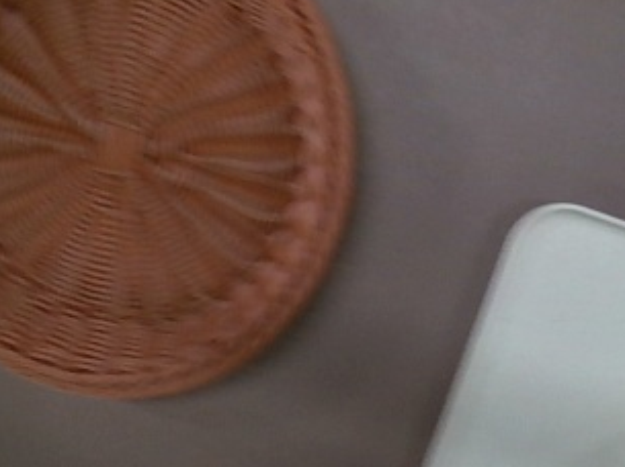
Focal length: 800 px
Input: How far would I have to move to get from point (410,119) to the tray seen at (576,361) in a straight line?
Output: 18.1 centimetres
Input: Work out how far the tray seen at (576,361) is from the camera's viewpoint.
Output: 47.9 centimetres
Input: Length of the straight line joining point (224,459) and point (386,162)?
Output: 22.4 centimetres
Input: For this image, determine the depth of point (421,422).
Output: 50.1 centimetres
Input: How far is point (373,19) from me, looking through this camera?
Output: 49.1 centimetres
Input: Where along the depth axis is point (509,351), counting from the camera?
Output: 48.6 centimetres
